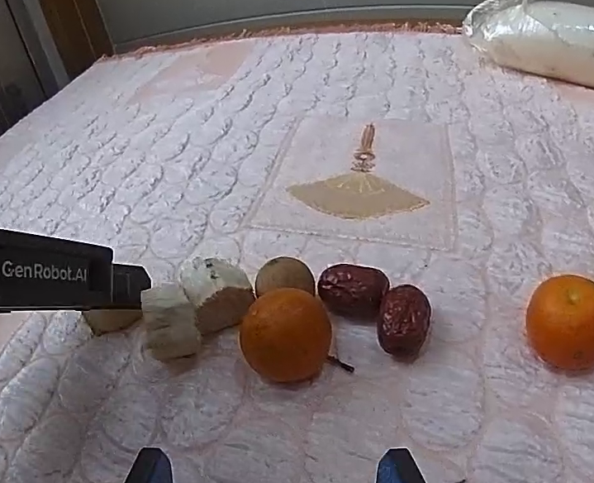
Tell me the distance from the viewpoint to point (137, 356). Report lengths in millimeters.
202 millimeters
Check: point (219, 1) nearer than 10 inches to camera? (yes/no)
no
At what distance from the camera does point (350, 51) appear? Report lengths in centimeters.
46.6 centimeters
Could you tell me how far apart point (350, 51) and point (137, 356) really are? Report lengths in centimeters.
37.1 centimeters
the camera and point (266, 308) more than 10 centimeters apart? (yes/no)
yes
